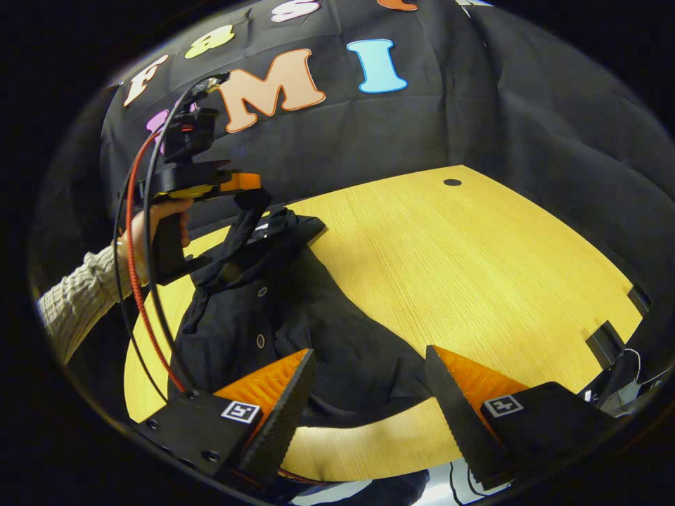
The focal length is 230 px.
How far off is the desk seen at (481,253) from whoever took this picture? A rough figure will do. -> 36 centimetres
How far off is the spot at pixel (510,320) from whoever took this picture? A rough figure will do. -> 24 centimetres
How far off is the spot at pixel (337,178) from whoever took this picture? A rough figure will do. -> 80 centimetres
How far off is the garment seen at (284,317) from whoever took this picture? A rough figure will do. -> 35 centimetres
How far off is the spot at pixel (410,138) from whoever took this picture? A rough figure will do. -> 69 centimetres
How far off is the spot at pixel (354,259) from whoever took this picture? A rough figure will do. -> 42 centimetres
